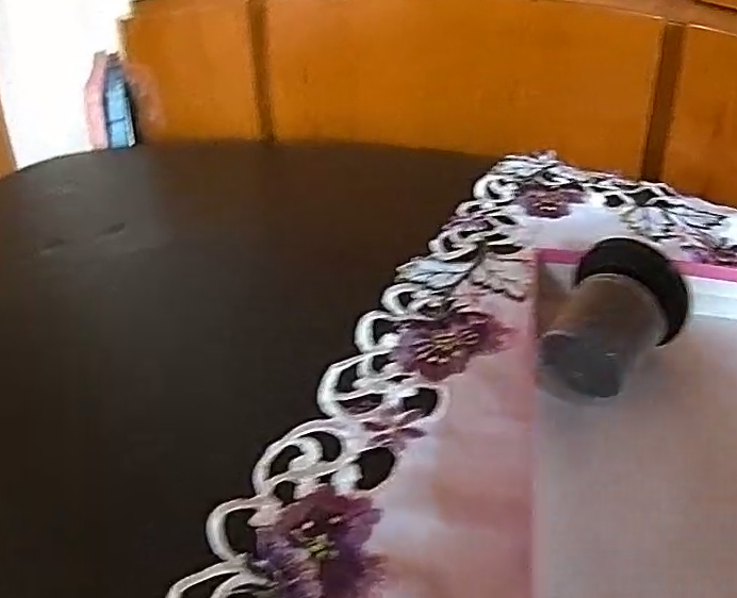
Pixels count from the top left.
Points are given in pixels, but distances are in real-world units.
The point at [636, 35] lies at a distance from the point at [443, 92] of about 17.8cm.
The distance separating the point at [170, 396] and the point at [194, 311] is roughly 7.8cm.
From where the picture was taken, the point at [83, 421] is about 30.9cm away.
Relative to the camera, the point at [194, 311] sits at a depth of 38.0cm.
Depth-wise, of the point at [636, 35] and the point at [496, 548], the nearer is the point at [496, 548].
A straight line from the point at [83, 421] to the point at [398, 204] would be 26.4cm long.
